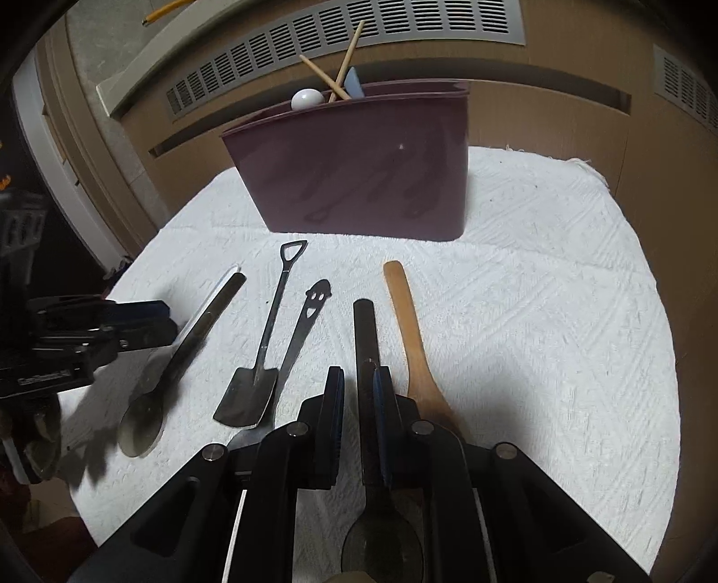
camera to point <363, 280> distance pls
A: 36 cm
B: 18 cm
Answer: B
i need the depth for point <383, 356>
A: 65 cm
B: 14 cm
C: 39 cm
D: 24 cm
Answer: B
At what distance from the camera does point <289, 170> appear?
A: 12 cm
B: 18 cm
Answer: B
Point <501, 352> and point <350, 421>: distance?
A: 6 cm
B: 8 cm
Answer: B
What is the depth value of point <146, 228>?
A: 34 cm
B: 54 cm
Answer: B
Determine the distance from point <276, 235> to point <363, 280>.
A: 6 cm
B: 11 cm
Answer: B
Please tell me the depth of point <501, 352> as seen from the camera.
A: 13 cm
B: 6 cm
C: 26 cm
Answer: A
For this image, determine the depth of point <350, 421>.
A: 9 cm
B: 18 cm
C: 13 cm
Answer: C
